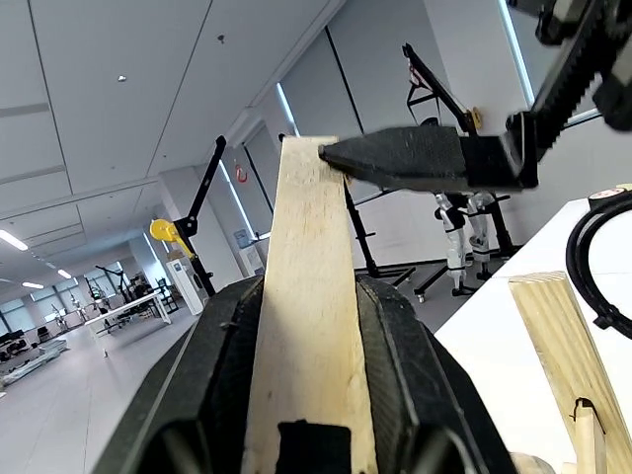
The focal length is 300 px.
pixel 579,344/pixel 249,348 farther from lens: pixel 579,344
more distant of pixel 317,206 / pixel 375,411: pixel 317,206
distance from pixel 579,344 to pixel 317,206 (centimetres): 23.5
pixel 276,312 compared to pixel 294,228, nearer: pixel 276,312
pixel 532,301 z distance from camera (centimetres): 23.4
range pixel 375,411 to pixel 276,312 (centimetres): 3.5
